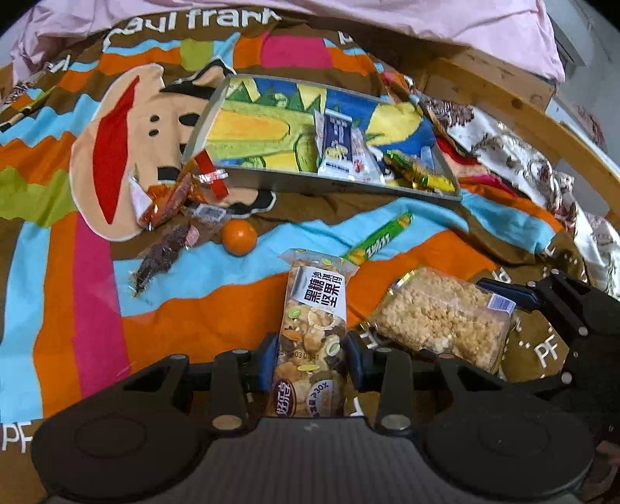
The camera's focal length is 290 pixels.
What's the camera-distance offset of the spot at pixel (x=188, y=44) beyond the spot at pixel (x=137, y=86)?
Just about 5.5 centimetres.
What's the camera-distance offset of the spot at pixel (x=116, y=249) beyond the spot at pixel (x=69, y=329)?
Just about 7.5 centimetres.
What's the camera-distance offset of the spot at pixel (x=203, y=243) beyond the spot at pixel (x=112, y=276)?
Just about 4.9 centimetres.
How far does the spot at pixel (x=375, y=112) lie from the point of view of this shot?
Close to 45.3 centimetres.
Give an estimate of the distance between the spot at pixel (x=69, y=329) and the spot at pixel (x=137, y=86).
I get 37.0 centimetres.
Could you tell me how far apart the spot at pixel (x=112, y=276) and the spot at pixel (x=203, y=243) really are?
My estimate is 8.8 centimetres.
